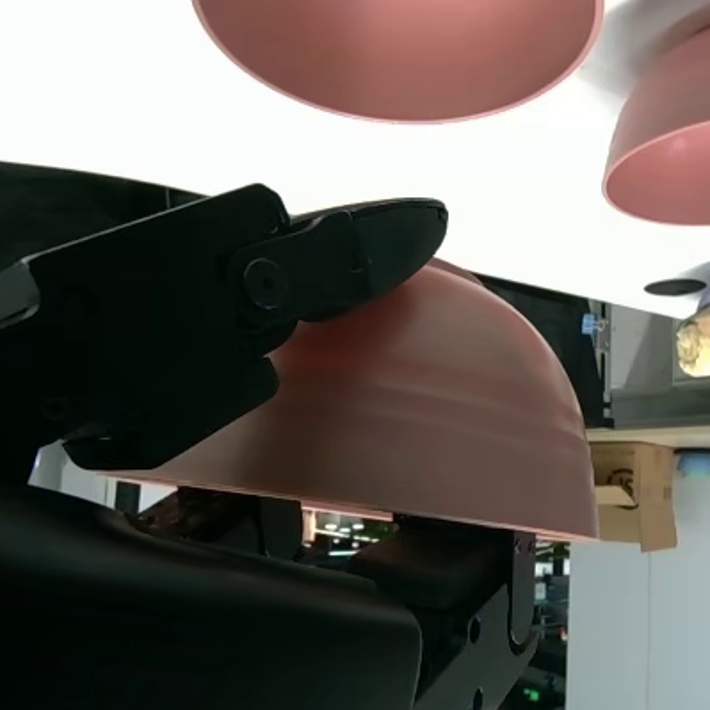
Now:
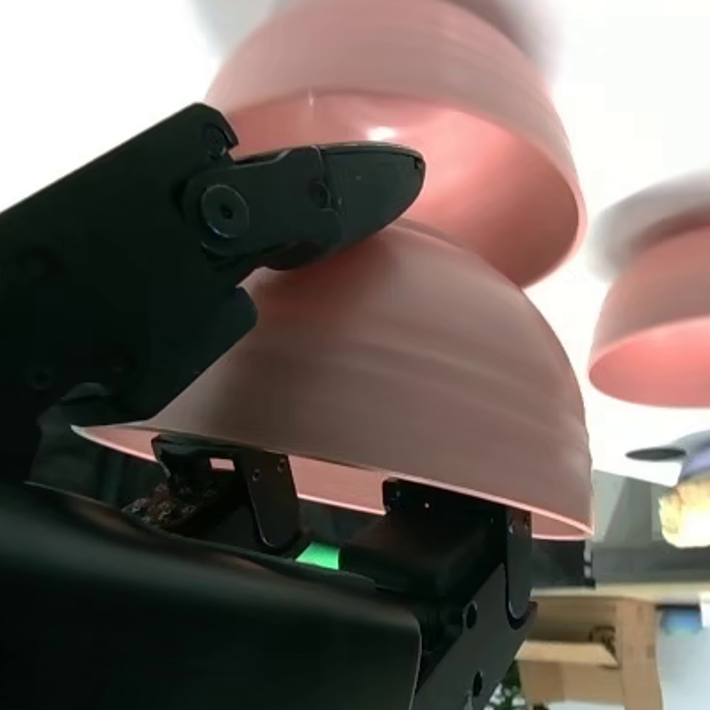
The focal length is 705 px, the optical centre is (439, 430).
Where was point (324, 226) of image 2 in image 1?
on the gripper
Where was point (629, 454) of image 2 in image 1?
[648, 288]
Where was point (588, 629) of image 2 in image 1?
[607, 472]
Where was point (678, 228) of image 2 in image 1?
[701, 27]
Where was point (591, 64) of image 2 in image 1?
out of view
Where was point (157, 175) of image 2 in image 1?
on the gripper
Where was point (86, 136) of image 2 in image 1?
out of view
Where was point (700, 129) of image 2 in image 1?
out of view
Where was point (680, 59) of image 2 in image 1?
out of view
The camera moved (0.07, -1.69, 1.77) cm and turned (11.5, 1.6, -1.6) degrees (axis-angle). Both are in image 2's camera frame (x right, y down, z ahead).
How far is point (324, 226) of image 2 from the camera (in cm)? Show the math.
Match in image 1: it moves with the camera, so can't triangulate
Estimated depth ≈ 10.0 cm
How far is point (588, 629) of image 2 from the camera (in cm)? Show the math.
Match in image 1: (607, 472)
Lens distortion: small
With the camera's turn undone = (607, 472) rotated by (-11.5, -1.6, 1.6) degrees = (588, 622)
Parallax in y = 622 - 629 = -7 px, too small to triangulate
Estimated depth ≈ 188.3 cm
